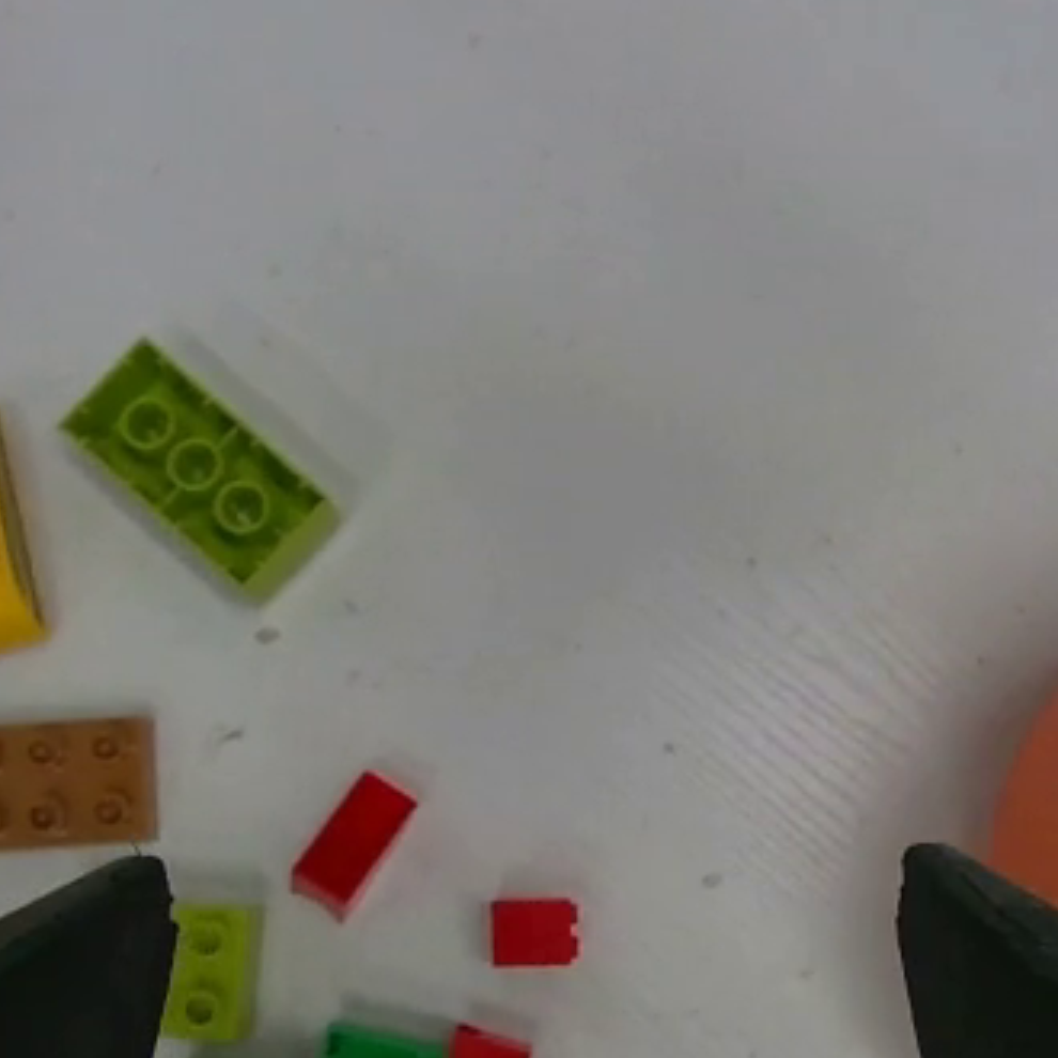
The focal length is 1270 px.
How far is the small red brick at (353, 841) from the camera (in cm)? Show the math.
True size ≈ 3.4 cm
Endpoints: (313, 900), (393, 784)
Size in the image = √((393 − 313)² + (900 − 784)²) = 141 px
Distance from the camera = focal length × true size ÷ size in the image = 1270 × 3.4 ÷ 141 = 30.6 cm
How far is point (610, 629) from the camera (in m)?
0.33
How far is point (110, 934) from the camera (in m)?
0.13
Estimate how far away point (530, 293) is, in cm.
33.7
